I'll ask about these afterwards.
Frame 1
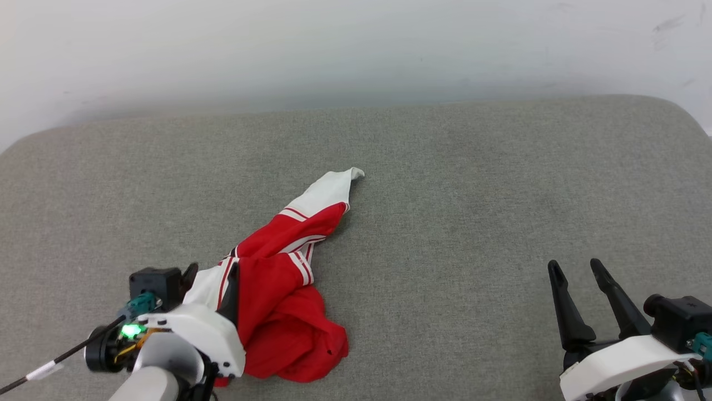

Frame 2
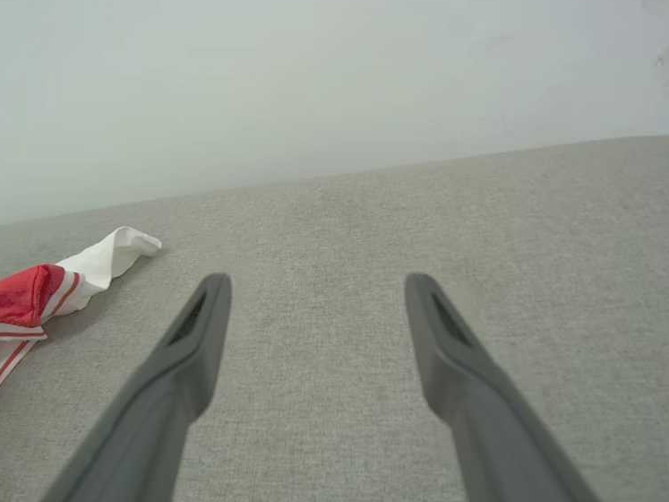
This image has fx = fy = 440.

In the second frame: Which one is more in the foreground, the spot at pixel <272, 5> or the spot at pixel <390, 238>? spot at pixel <390, 238>
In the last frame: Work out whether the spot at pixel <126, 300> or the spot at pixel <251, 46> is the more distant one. spot at pixel <251, 46>
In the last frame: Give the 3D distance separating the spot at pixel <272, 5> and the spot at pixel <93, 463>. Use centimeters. 59.6
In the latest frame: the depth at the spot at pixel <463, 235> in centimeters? 34.2
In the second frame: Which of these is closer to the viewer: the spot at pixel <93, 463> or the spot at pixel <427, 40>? spot at pixel <93, 463>
